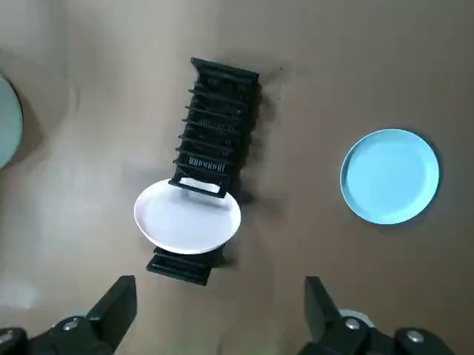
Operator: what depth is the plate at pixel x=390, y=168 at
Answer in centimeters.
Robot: 55.6 cm
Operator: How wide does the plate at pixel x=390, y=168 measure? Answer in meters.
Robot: 0.183 m
